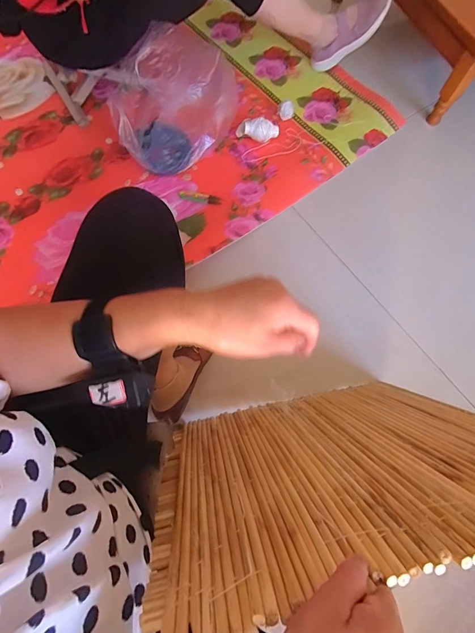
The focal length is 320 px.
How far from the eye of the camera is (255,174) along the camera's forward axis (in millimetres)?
953

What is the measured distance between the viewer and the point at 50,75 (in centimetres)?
112.5

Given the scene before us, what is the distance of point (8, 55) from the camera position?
45.94 inches

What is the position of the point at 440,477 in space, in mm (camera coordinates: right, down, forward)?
(220, 174, 351)

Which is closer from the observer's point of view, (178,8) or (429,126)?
(178,8)

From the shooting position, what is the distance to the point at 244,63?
112.4cm

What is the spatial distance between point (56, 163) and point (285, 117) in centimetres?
71.0

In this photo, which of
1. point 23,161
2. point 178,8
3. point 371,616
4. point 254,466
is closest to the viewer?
point 371,616

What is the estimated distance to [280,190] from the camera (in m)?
0.92

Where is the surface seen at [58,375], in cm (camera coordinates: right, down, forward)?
(-16.9, 5.6, 30.7)

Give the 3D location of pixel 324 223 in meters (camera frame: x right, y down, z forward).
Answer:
(0.238, -0.254, 0.887)

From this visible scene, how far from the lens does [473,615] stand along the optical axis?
2.170ft

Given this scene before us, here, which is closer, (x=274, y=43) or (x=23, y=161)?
(x=23, y=161)

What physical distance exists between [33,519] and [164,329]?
0.553 ft

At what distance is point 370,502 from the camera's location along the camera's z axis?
330 mm

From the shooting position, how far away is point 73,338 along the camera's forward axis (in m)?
0.27

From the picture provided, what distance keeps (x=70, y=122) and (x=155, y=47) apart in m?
0.36

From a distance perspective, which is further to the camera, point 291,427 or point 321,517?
point 291,427

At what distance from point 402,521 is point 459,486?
8.3 centimetres

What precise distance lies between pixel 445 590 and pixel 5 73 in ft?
6.44

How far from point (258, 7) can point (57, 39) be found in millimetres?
538

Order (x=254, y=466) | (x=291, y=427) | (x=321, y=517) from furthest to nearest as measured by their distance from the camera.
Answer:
1. (x=291, y=427)
2. (x=254, y=466)
3. (x=321, y=517)

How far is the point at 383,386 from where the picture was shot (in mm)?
709
